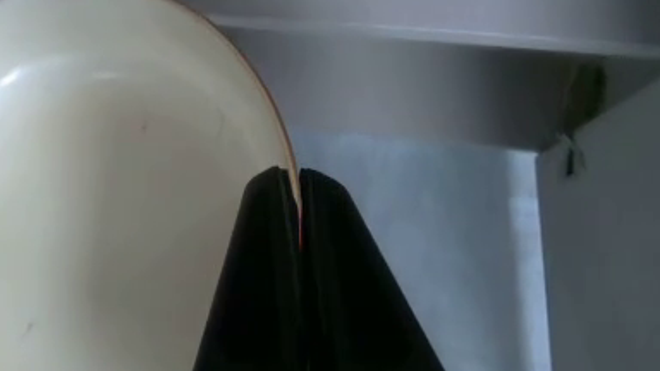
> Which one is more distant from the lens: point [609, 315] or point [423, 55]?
Probably point [423, 55].
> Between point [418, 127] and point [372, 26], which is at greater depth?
I think point [418, 127].
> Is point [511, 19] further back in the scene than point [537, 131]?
no
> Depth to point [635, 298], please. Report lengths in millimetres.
About 404 millimeters.
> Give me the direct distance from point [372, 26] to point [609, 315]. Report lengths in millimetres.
Close to 279 millimeters.
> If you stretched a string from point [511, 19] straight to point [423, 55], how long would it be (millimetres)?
I get 250 millimeters.
